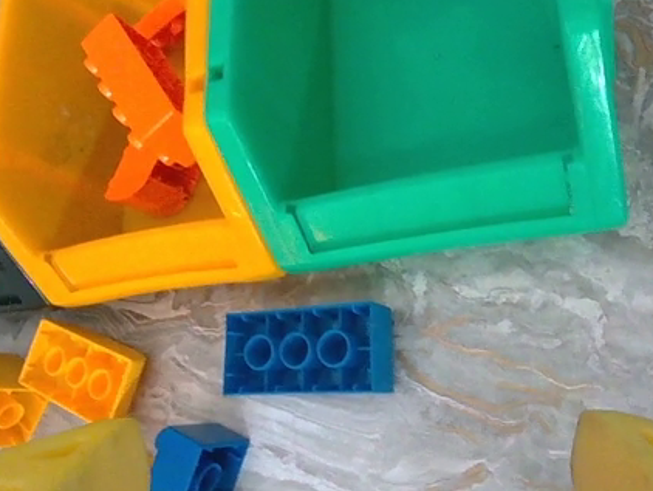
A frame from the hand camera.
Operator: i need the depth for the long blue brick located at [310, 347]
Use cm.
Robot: 22.4 cm
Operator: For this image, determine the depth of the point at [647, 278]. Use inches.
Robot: 7.8 in
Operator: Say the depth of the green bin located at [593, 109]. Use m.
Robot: 0.158 m
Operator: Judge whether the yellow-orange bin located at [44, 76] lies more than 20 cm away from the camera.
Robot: yep
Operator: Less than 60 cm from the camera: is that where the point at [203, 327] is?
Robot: yep
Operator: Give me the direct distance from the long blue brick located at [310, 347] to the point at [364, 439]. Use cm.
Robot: 4.2 cm
